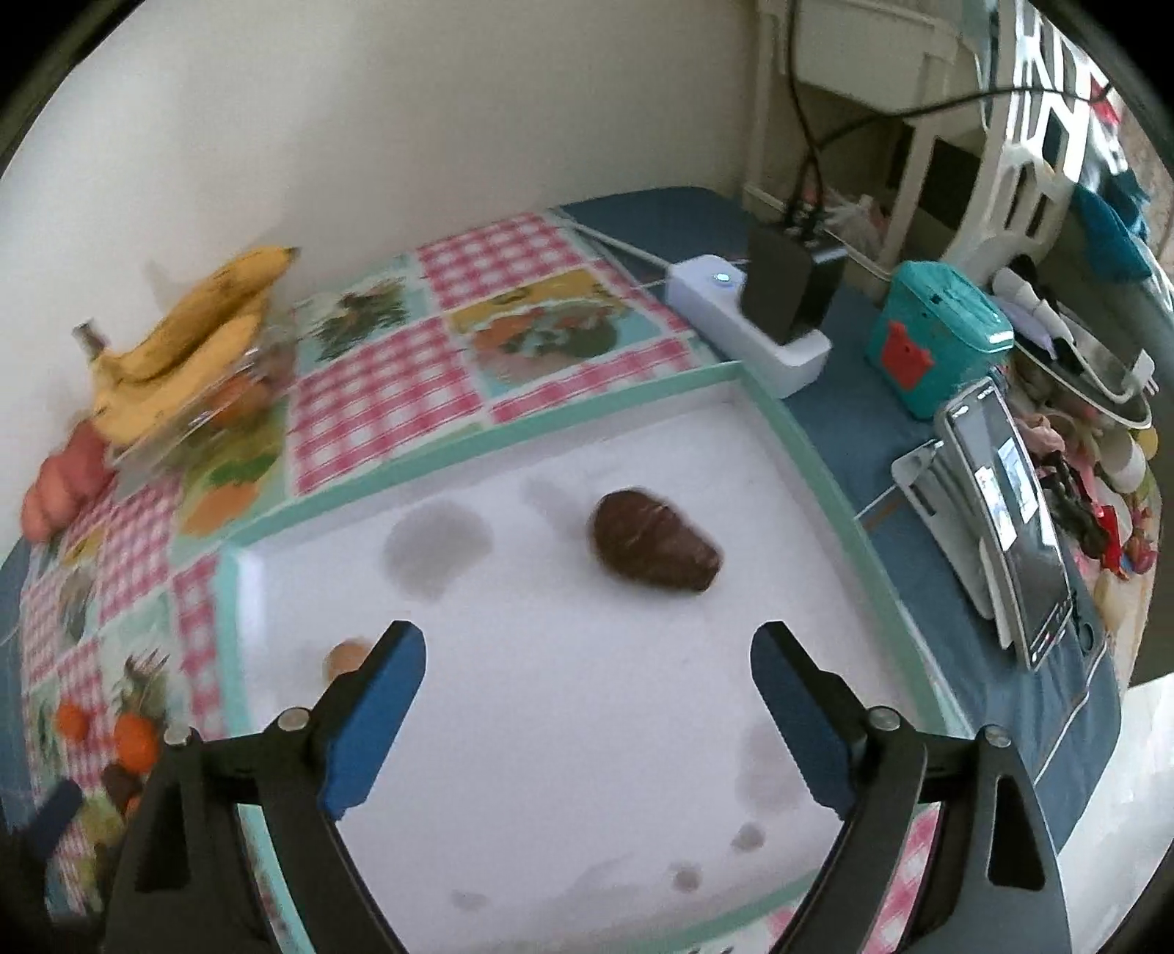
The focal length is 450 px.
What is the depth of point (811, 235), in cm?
17.5
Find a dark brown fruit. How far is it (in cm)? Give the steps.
Position in the image: (646, 541)
Edge pixels: (594, 512), (714, 576)
Size in pixels = sqrt((714 - 594)**2 + (576 - 512)**2) = 136 px
Real size ~ 5.4 cm
Depth = focal length * real size / size in pixels = 450 * 5.4 / 136 = 17.9 cm
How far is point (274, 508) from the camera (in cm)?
21.7
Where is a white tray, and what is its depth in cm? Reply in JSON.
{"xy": [588, 746], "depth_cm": 16.0}
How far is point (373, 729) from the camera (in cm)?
7.5
